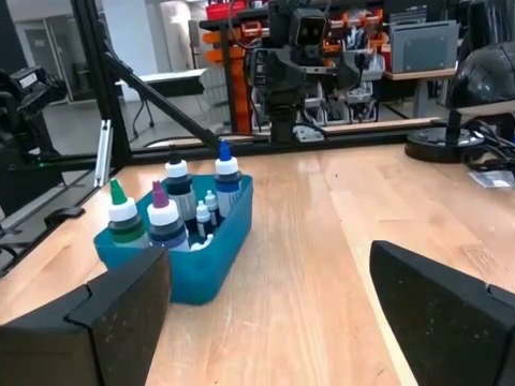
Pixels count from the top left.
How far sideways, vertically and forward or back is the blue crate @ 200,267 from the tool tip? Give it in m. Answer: left: 0.047 meters / down: 0.119 meters / forward: 0.180 meters
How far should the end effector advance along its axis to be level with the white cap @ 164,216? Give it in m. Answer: 0.203 meters
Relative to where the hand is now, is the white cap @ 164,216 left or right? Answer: left
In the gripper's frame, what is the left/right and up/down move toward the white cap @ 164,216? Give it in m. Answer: left: 0.081 meters / down: 0.078 meters
